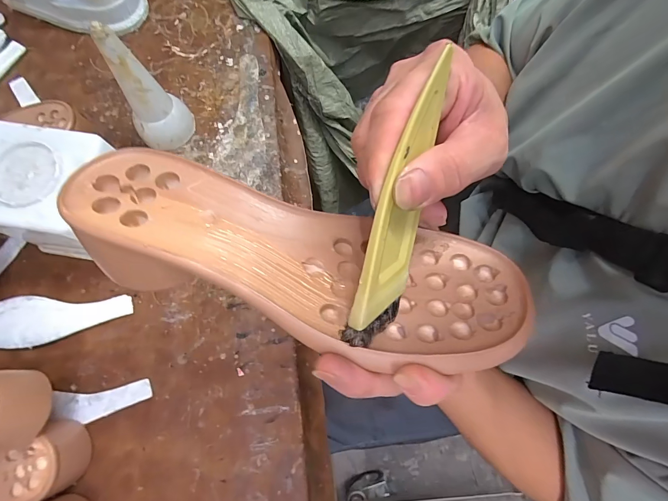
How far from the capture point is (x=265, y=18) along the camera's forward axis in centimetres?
48.2

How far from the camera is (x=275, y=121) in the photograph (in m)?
0.458

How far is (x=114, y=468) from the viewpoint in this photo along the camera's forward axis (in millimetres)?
356

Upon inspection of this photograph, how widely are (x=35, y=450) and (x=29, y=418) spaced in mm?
38

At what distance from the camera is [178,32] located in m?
0.491

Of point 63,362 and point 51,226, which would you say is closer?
point 51,226

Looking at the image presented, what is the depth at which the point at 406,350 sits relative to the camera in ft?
0.531

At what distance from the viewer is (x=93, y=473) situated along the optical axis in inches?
13.97

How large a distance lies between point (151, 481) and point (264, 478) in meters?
0.116

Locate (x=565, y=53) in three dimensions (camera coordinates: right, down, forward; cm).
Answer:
(17.3, -14.7, 25.5)

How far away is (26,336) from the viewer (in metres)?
0.378

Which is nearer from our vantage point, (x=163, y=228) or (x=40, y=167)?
(x=163, y=228)

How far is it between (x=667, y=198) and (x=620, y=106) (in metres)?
0.066

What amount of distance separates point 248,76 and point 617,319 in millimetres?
486

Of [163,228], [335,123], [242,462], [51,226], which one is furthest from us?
[335,123]

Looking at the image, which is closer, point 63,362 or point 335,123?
point 63,362

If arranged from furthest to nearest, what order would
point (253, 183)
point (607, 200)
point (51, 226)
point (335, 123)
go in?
point (335, 123) > point (253, 183) > point (51, 226) > point (607, 200)

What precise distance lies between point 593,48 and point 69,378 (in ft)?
1.856

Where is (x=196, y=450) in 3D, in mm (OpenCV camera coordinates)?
(-145, 210, 359)

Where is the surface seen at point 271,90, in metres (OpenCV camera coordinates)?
(-0.086, -0.220, 0.470)

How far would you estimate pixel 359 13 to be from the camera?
56.6cm

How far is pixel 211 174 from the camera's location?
0.188 m

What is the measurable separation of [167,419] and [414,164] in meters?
0.374
